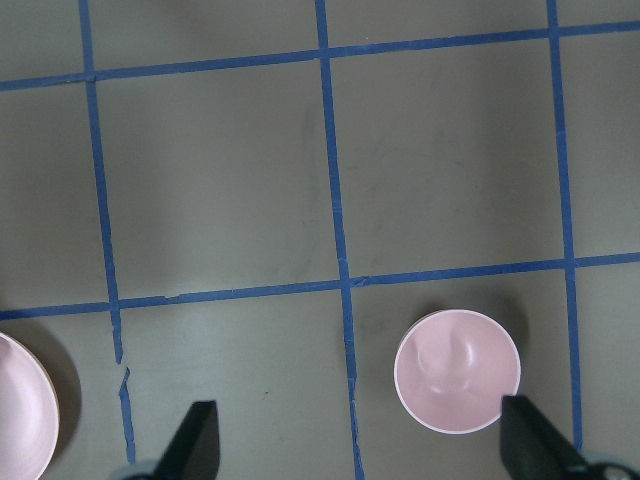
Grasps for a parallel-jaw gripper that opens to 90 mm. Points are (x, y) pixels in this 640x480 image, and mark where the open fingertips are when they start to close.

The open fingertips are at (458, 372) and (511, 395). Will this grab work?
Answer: Yes

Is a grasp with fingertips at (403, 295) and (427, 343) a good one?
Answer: Yes

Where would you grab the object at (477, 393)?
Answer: [[394, 406], [432, 374]]

